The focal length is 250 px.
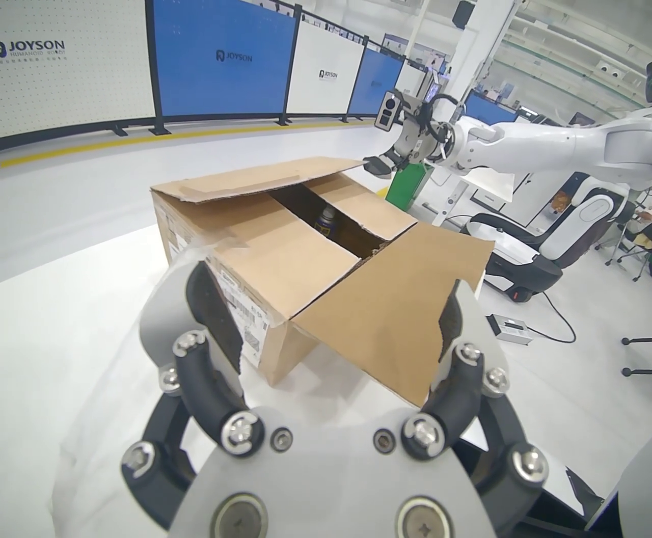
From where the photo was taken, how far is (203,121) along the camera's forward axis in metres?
2.287

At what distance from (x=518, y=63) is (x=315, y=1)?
4.759m

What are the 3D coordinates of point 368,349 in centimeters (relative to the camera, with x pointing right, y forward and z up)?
(2.8, 18.9, -6.2)

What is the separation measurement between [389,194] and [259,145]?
1416 mm

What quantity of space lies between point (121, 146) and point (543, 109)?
795.9 cm

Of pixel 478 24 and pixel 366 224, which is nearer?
pixel 366 224

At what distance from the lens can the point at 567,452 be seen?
1002 millimetres

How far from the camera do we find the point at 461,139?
427mm

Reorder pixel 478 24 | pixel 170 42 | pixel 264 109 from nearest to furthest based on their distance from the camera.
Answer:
pixel 170 42, pixel 264 109, pixel 478 24

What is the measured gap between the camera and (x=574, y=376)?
134.0cm

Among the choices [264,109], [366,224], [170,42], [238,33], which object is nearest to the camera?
[366,224]

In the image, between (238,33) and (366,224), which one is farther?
(238,33)

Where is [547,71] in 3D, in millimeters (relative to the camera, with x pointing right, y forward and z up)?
(4795, 4874, 4449)

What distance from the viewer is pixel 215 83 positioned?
214.5cm

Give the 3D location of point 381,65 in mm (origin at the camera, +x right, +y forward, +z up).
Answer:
(786, 3843, 3333)

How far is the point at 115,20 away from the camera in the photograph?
1.372 meters

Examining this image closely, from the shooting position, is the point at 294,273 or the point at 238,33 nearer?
the point at 294,273

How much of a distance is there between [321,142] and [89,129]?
220.6 centimetres

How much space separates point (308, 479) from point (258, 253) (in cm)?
22.4

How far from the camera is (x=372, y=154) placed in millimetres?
3295

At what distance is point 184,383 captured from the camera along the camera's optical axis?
0.223 ft

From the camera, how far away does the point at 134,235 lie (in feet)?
1.389

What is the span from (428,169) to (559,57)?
621.7 centimetres
